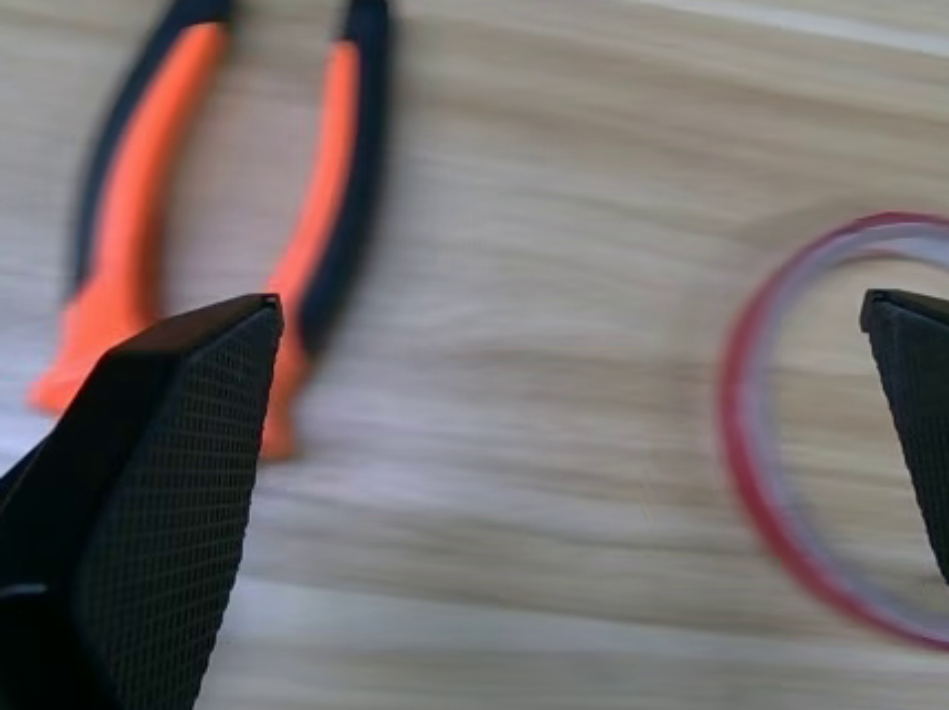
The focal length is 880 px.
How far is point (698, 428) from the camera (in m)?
0.180
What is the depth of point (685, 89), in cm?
20.6
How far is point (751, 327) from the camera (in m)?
0.190
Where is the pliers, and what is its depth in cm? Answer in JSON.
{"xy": [113, 296], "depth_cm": 15.3}
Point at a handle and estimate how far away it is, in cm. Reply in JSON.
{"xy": [318, 263], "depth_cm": 16.1}
